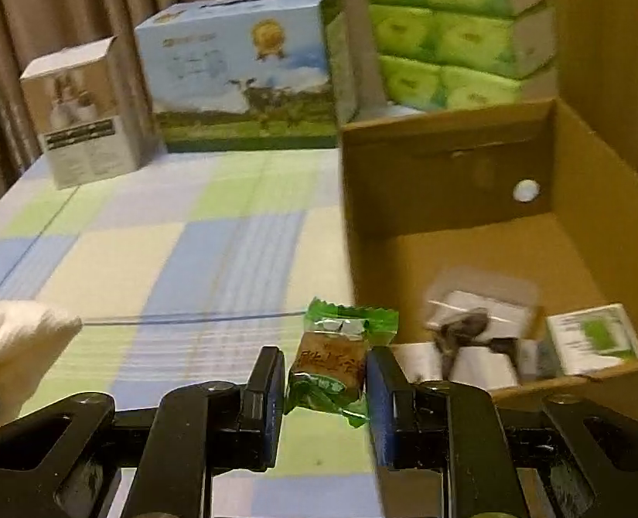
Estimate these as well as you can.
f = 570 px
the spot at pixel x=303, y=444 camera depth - 0.399m
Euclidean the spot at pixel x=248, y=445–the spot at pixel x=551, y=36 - 0.729m
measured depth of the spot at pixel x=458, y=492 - 0.066m
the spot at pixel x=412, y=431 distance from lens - 0.094m
